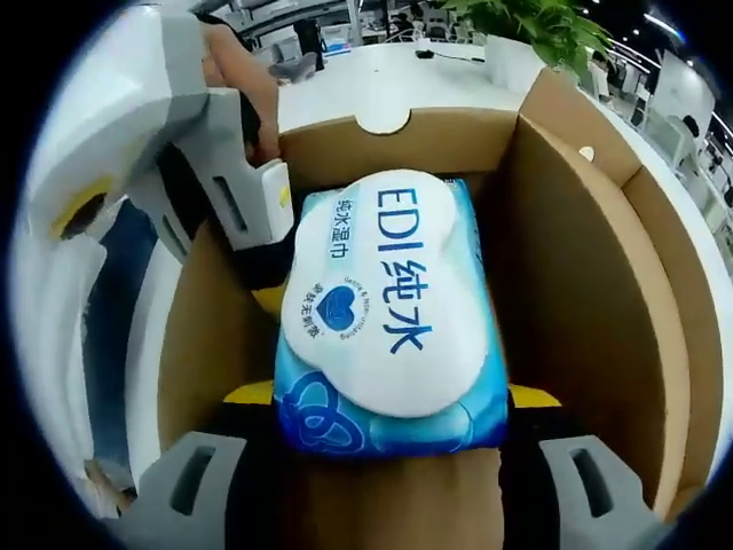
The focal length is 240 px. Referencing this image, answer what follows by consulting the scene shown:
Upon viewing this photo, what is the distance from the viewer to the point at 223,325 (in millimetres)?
83

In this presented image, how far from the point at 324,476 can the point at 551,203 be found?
18.5 cm

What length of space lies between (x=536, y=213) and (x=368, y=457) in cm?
13.2

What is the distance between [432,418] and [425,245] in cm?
6.2

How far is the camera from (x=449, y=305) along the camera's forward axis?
0.08 meters

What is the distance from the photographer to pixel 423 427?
6.8 centimetres

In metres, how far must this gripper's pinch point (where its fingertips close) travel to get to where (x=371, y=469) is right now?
0.06

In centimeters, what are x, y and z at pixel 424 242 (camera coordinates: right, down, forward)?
(1.6, -1.4, 9.1)

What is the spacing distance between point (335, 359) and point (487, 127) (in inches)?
5.21

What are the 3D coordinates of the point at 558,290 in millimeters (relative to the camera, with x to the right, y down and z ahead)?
(81, 5, 90)

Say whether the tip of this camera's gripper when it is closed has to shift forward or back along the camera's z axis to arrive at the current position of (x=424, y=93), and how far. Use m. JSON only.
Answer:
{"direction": "forward", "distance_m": 0.197}

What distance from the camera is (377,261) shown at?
8.9 centimetres

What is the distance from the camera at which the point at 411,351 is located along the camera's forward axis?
7.3 centimetres

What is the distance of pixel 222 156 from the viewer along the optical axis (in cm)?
6.1

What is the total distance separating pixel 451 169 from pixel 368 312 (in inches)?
3.78

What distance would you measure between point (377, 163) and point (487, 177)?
6.7cm

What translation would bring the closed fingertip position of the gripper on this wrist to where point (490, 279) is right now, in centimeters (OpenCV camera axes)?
(6.4, -5.6, 2.7)

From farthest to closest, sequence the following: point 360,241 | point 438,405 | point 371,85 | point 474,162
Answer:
1. point 371,85
2. point 474,162
3. point 360,241
4. point 438,405

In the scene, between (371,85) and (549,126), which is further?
(371,85)

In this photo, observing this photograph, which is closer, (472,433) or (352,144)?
(472,433)

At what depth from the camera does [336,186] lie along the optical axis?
0.13m

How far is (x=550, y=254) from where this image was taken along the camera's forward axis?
95 mm

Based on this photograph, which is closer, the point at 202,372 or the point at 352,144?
the point at 202,372

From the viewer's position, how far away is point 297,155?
11.0cm

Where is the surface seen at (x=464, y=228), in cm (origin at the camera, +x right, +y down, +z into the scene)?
(3.5, -2.2, 9.7)

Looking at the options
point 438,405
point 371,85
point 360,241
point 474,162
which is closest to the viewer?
point 438,405

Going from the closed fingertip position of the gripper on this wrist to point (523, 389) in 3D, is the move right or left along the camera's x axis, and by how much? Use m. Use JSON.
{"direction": "right", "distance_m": 0.053}
